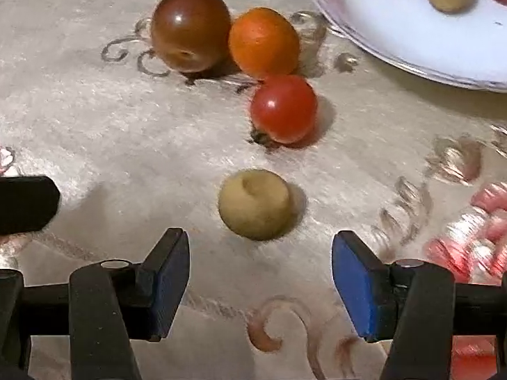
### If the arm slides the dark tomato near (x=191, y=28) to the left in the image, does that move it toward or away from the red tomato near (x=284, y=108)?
away from

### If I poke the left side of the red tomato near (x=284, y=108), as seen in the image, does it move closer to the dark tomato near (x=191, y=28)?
no

